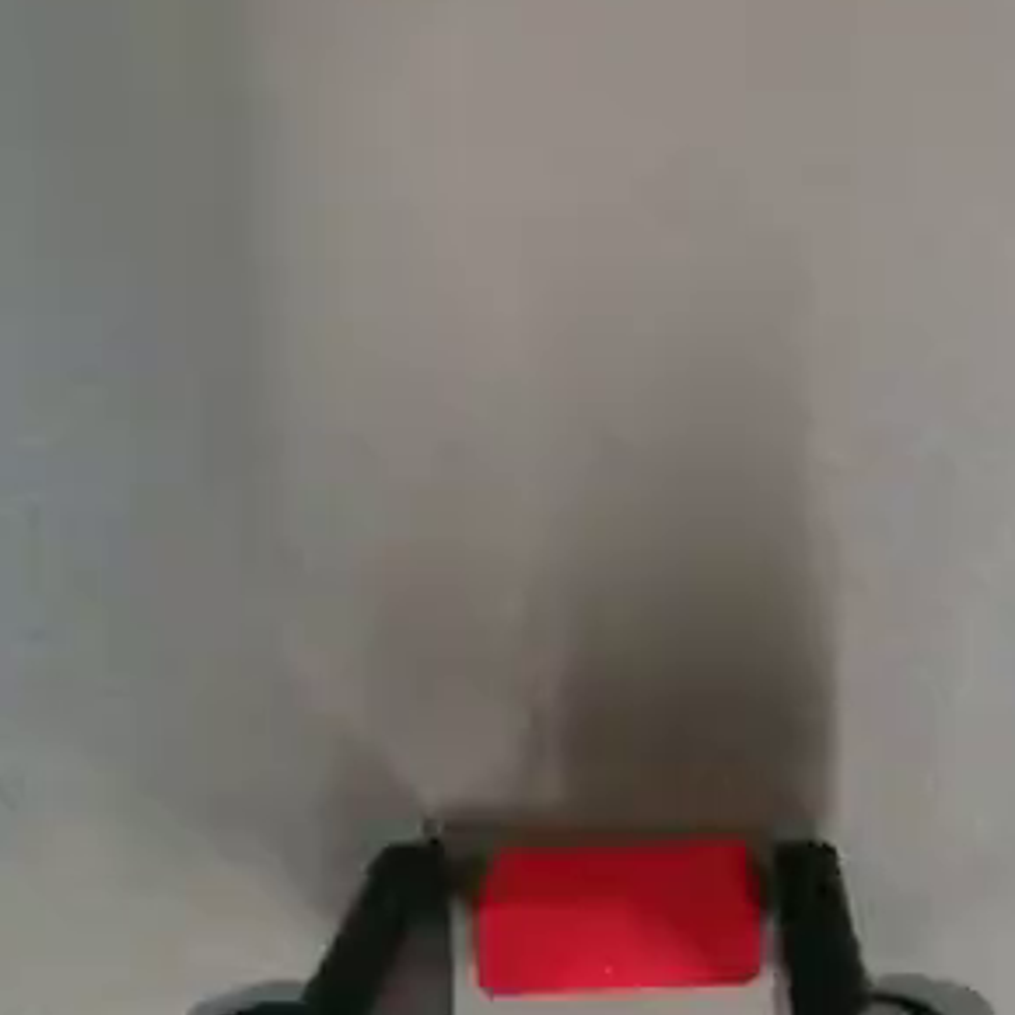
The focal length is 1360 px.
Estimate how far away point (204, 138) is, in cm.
14.1
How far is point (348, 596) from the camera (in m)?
0.150
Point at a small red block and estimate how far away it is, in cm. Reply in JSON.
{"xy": [645, 915], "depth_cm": 14.6}
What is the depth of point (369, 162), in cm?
14.1
